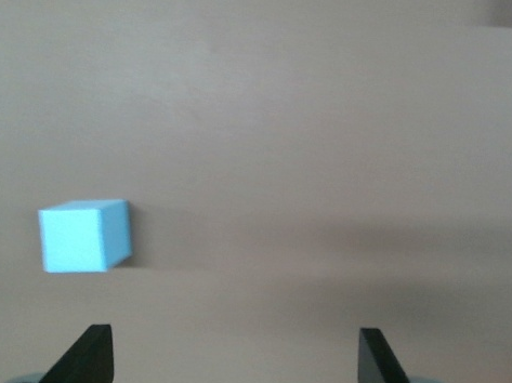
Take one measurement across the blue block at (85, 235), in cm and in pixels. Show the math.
True span: about 8.6 cm
Edge pixels: (40, 239), (130, 233)
Apparent span = sqrt((130 - 40)^2 + (239 - 233)^2) = 90 px
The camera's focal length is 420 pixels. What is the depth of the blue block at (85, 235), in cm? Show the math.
Distance = focal length * true span / apparent span = 420 * 8.6 / 90 = 40.1 cm
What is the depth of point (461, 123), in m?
0.414
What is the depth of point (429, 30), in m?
0.406
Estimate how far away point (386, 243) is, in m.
0.434
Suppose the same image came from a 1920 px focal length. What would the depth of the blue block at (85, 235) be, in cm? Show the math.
Distance = focal length * true span / apparent span = 1920 * 8.6 / 90 = 183.5 cm
